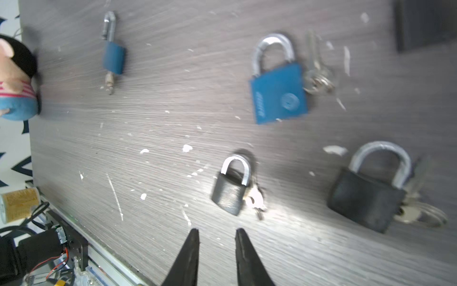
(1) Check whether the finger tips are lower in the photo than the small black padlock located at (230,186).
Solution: Yes.
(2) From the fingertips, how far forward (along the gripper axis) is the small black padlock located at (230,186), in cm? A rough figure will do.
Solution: 5 cm.
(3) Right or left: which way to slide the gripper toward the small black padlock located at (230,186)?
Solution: Right for the small black padlock located at (230,186).
